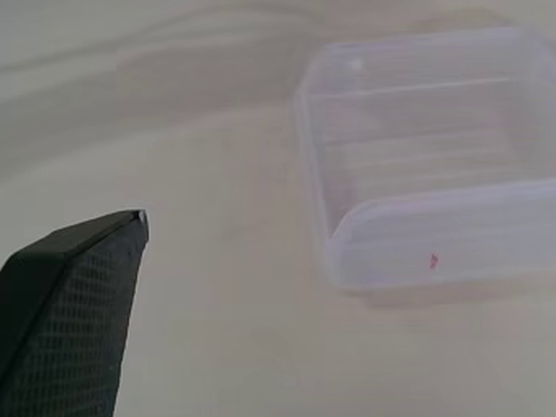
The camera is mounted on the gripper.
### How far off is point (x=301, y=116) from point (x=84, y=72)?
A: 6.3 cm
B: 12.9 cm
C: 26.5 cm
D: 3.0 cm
B

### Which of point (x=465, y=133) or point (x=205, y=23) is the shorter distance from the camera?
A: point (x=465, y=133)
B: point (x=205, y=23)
A

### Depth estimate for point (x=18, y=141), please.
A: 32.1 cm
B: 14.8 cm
A

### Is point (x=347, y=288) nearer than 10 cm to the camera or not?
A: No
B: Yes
A

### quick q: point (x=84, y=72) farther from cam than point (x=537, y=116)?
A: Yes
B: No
A

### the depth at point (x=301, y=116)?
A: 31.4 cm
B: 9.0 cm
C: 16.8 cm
A

